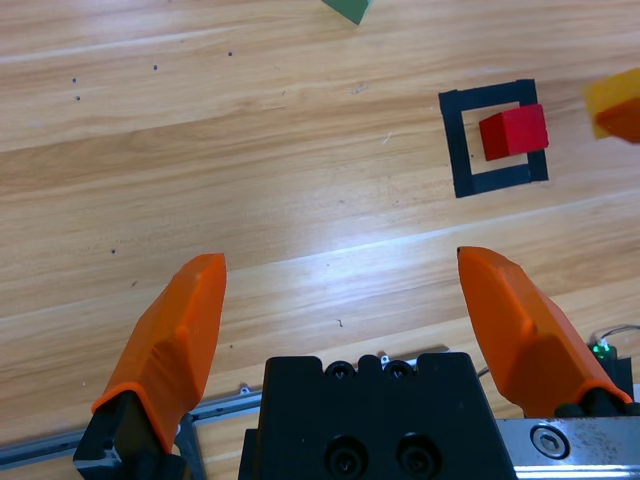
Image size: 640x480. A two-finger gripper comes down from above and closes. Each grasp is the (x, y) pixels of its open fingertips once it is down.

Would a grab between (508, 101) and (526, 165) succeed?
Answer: Yes

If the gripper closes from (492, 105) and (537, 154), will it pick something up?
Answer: Yes

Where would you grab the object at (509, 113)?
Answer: [[487, 107], [525, 162]]

